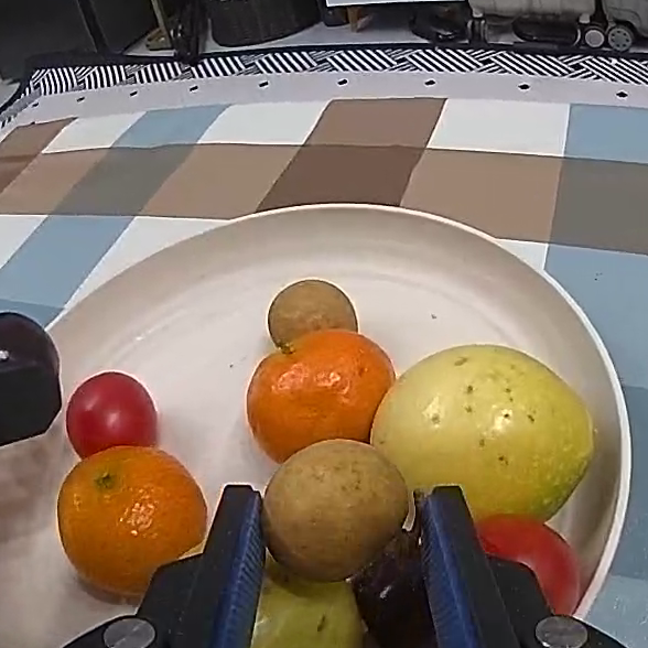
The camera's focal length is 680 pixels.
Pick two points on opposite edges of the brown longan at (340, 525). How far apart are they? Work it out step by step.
Real span ≈ 2.7 cm
Endpoints: (298, 453), (366, 570)
Span in pixels = √((366 − 298)² + (570 − 453)²) = 135 px
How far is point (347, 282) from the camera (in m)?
0.275
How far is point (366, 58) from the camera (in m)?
1.667
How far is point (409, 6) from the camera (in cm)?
175.7
